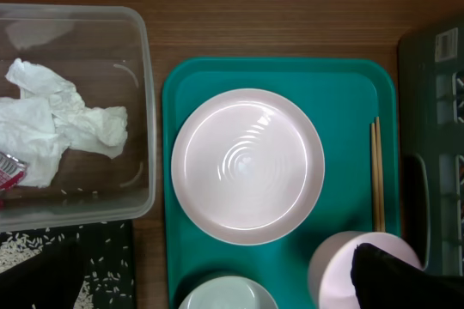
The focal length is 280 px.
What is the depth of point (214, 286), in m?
0.333
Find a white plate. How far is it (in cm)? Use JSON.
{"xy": [248, 154], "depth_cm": 34.8}
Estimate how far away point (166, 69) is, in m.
0.342
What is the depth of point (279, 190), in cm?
35.2
